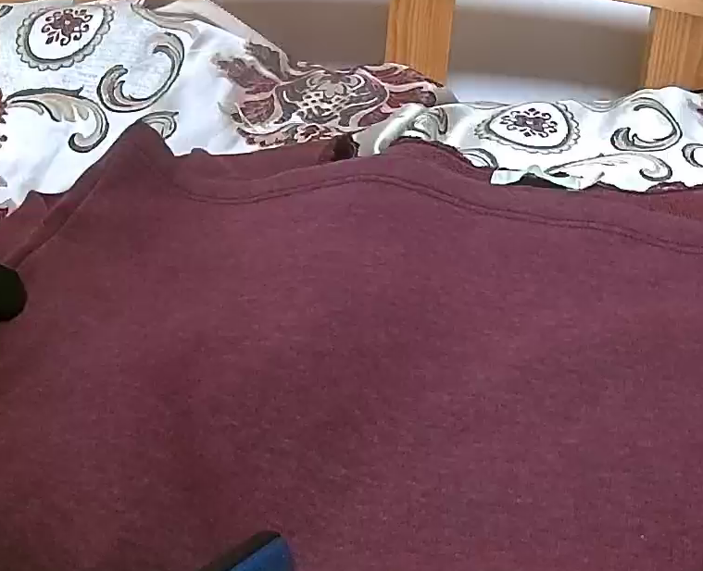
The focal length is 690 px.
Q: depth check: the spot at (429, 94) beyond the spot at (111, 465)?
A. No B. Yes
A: B.
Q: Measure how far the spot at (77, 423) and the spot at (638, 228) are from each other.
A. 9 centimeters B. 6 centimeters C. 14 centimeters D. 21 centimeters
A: D.
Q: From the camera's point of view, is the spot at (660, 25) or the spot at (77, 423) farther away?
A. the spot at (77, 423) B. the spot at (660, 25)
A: B.
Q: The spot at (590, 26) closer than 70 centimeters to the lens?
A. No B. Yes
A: B.
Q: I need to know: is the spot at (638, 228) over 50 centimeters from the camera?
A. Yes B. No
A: B.
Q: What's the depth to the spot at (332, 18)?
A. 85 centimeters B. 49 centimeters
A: B.
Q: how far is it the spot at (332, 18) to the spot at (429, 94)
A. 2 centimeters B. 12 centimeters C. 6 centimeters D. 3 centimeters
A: B.
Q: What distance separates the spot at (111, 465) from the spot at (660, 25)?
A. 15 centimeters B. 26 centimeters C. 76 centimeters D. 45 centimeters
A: D.
